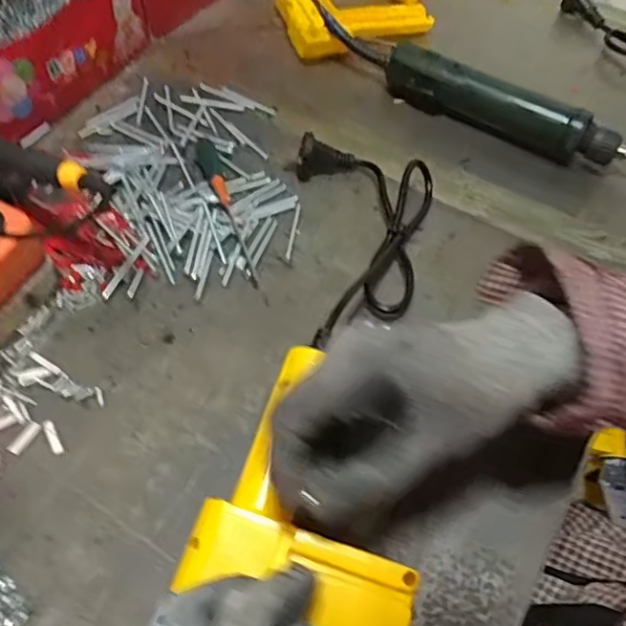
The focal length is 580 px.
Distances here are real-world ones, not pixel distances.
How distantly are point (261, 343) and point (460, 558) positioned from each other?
0.608 feet

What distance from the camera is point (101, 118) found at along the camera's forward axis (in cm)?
51.4

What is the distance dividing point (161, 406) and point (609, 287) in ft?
0.889

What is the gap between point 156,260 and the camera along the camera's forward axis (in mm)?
426

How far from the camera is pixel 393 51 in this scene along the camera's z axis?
53.8cm

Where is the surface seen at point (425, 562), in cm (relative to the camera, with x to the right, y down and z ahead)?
(6.5, 14.3, 32.7)

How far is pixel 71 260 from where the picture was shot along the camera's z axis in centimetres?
42.3

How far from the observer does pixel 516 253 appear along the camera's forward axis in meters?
0.323

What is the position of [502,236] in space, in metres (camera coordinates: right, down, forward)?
(0.149, -0.060, 0.458)

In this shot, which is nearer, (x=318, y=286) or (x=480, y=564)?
(x=480, y=564)

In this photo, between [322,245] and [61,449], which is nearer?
[61,449]

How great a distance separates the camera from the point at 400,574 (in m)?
0.275

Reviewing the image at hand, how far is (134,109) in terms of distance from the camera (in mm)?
518

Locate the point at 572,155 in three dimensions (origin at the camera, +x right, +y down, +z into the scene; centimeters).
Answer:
(22.2, -13.5, 50.1)

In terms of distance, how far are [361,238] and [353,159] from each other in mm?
77

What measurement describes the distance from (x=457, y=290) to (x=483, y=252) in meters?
0.041

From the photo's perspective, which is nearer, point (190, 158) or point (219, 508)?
point (219, 508)

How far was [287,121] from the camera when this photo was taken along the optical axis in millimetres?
530

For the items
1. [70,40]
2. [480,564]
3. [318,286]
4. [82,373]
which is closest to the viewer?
[480,564]

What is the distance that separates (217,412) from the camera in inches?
14.65

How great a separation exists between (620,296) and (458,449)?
116mm

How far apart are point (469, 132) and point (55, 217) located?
365mm

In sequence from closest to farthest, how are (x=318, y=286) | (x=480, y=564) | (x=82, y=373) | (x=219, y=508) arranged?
1. (x=219, y=508)
2. (x=480, y=564)
3. (x=82, y=373)
4. (x=318, y=286)
